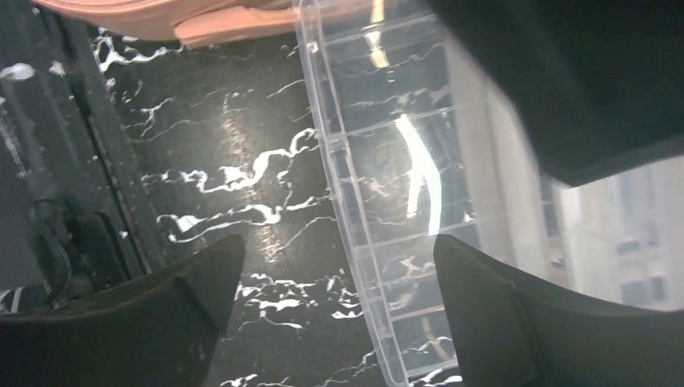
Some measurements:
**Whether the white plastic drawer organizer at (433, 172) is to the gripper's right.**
yes

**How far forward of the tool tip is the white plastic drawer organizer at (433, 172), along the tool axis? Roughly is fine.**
0.14 m forward.

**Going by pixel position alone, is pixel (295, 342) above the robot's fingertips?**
No.

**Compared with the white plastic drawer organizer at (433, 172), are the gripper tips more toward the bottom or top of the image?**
Bottom.

